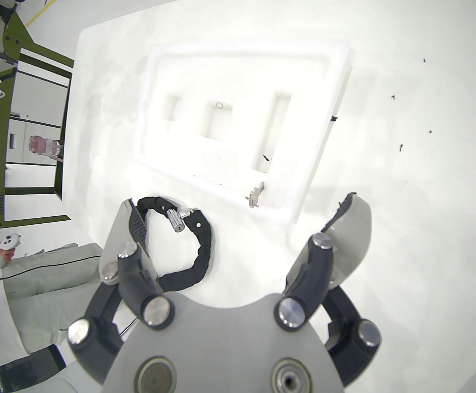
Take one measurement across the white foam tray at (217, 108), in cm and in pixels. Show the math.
Actual size: about 21.7 cm
Edge pixels: (208, 192), (254, 41)
Apparent size = sqrt((254 - 208)^2 + (192 - 41)^2) = 158 px
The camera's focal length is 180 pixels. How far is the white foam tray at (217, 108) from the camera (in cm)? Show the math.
Distance = focal length * actual size / apparent size = 180 * 21.7 / 158 = 24.7 cm
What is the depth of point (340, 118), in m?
0.208
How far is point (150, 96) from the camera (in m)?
0.304
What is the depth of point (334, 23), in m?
0.199
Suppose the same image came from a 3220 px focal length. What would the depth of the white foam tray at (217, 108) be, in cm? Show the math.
Distance = focal length * actual size / apparent size = 3220 * 21.7 / 158 = 442.2 cm
